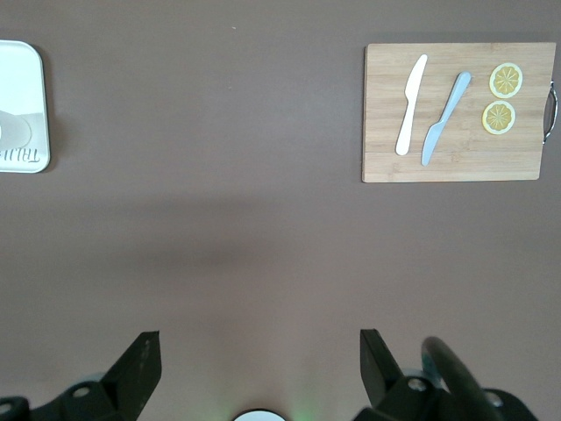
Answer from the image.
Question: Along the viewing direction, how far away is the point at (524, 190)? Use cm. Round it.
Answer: Roughly 64cm.

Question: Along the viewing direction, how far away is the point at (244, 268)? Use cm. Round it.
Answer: Roughly 66cm.

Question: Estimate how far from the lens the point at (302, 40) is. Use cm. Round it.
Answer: Roughly 59cm.

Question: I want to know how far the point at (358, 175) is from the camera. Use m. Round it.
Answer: Roughly 0.63m.

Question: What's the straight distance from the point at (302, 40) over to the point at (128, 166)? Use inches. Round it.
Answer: Roughly 15in.

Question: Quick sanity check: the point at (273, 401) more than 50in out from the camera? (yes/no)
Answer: No.

